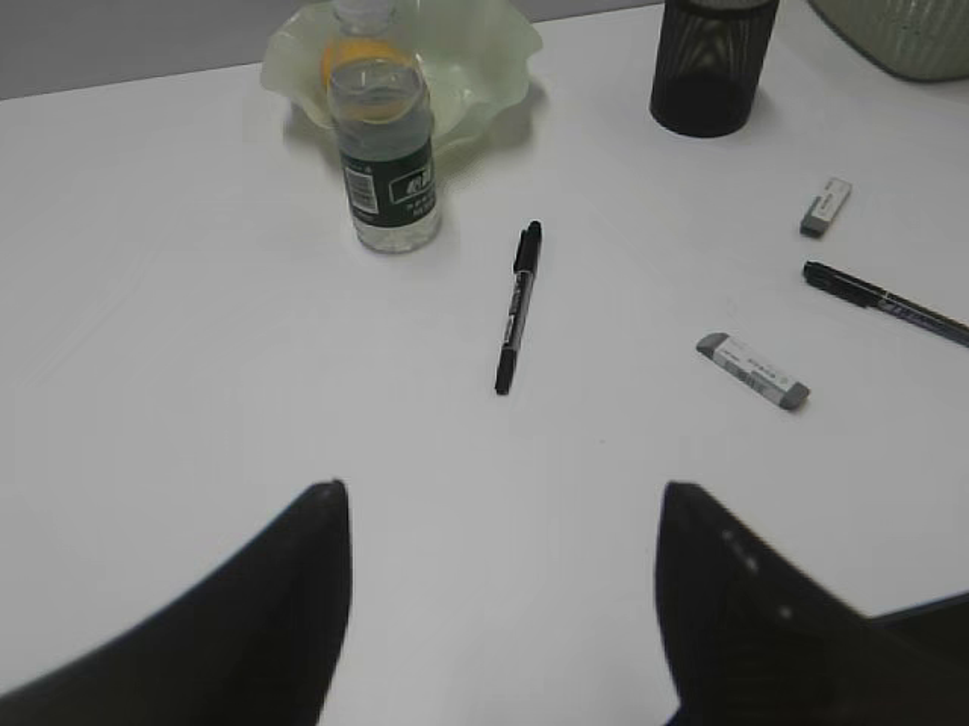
Input: Required end-effector translation to the bottle at (385,150)? (Unit: mm)
Output: left: 63, up: 21 and forward: 349
